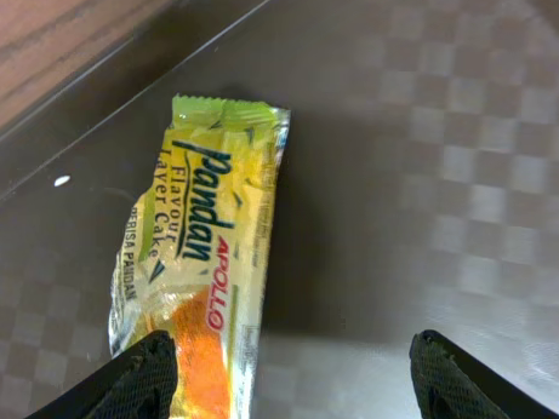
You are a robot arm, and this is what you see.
the yellow-green snack wrapper at pixel (198, 247) camera depth (cm)	12.1
the surface at (321, 153)/the surface at (118, 413) closer to camera	surface at (118, 413)
line length the brown serving tray at pixel (483, 176) to the surface at (278, 253) (cm)	7.8
distance between the yellow-green snack wrapper at pixel (198, 247) and the surface at (388, 202) (cm)	6.8
